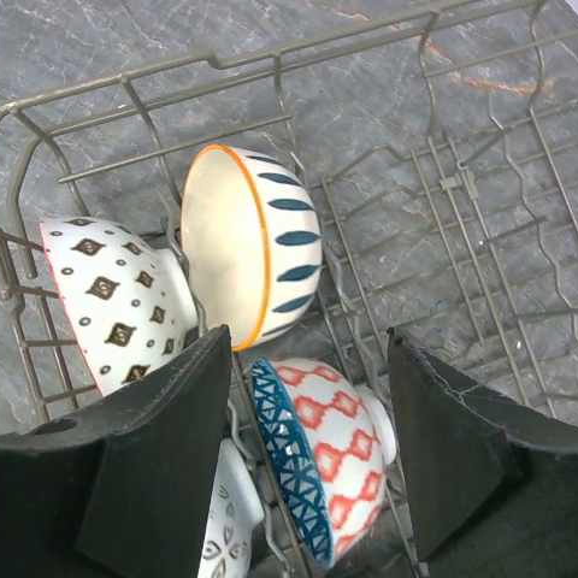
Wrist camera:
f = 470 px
| gripper advance to level with the blue-patterned bowl @ (251,243) | 8 cm |
| sideways offset of the blue-patterned bowl @ (251,243) from fingertips | Left by 3 cm |
